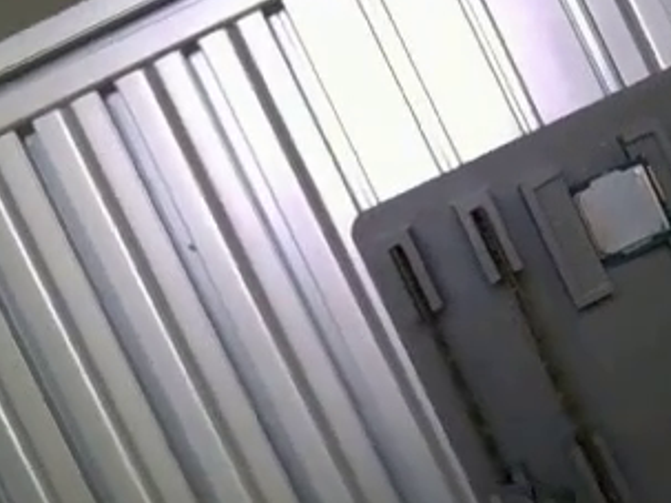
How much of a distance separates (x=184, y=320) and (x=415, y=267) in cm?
10.8

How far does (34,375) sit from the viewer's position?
40.2cm

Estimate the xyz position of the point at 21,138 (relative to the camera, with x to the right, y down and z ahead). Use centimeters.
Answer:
(-13.4, -4.9, 40.1)

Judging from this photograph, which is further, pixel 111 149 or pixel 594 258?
pixel 111 149

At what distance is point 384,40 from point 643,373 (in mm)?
181

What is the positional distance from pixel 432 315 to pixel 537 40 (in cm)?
12.6

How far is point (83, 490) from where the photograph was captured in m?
0.40

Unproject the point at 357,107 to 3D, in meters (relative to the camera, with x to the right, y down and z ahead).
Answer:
(0.010, -0.062, 0.379)

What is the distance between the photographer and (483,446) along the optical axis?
367 millimetres

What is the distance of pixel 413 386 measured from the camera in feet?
1.24

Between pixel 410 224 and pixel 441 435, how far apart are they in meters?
0.09

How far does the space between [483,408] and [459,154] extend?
10.9 centimetres

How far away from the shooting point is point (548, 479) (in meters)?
0.36

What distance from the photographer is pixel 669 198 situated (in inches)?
13.63

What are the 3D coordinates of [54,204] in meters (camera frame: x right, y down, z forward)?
(-0.120, -0.020, 0.401)

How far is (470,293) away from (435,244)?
0.083 ft

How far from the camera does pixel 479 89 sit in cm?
37.2

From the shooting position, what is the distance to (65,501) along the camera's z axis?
401 millimetres

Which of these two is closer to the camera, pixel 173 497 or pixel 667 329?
pixel 667 329

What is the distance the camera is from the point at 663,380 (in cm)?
35.6

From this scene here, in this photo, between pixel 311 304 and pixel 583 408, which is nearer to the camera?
pixel 583 408
